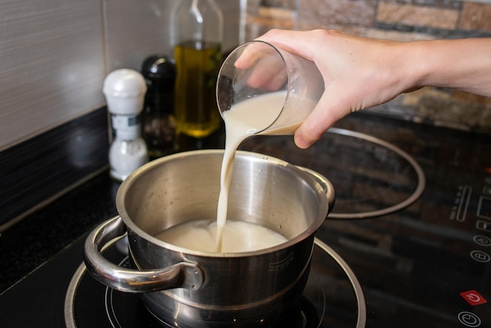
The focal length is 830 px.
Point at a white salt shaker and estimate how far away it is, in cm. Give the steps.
Position in the image: (125, 121)
Opposite edges: (124, 68), (126, 176)
Apparent size = sqrt((126 - 124)^2 + (176 - 68)^2) = 108 px
Actual size ≈ 11.4 cm
Distance from the camera = focal length * actual size / apparent size = 830 * 11.4 / 108 = 87.6 cm
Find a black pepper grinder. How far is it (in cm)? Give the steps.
Position in the image: (159, 106)
Opposite edges: (158, 55), (159, 156)
Apparent size = sqrt((159 - 158)^2 + (156 - 55)^2) = 101 px
Actual size ≈ 11.4 cm
Distance from the camera = focal length * actual size / apparent size = 830 * 11.4 / 101 = 93.7 cm
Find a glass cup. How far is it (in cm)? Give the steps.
Position in the image: (269, 86)
Opposite edges: (220, 69), (317, 102)
Apparent size = sqrt((317 - 220)^2 + (102 - 69)^2) = 102 px
Actual size ≈ 9.3 cm
Distance from the camera = focal length * actual size / apparent size = 830 * 9.3 / 102 = 75.7 cm
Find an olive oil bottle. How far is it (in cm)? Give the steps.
Position in the image: (197, 88)
Opposite edges: (196, 137), (197, 41)
Apparent size = sqrt((197 - 196)^2 + (137 - 41)^2) = 96 px
Actual size ≈ 11.4 cm
Distance from the camera = focal length * actual size / apparent size = 830 * 11.4 / 96 = 98.6 cm
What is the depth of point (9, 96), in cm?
79.0
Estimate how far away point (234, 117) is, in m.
0.765
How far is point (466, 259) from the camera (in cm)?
80.9
